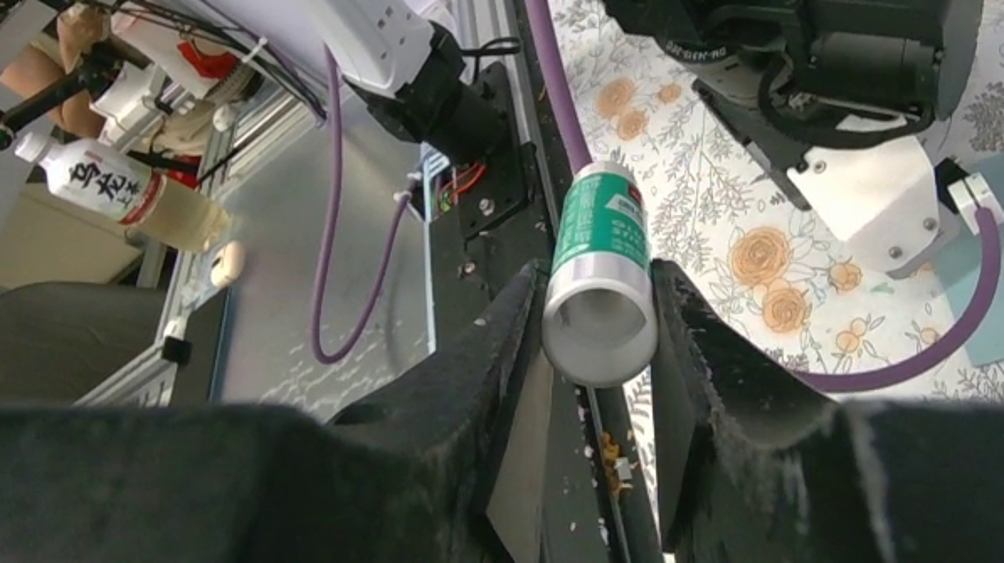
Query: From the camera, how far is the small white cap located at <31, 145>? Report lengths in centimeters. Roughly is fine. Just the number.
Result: 80
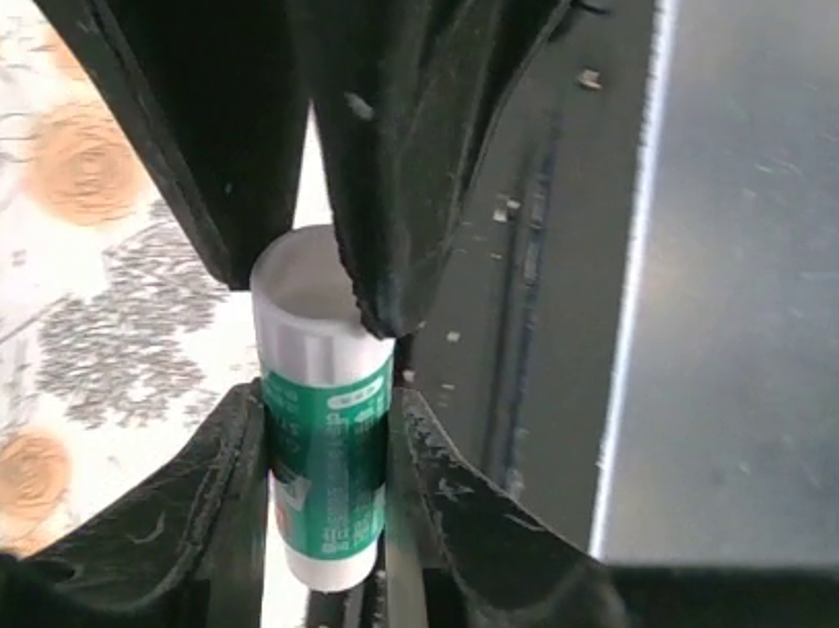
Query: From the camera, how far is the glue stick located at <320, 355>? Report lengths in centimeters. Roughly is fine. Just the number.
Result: 12
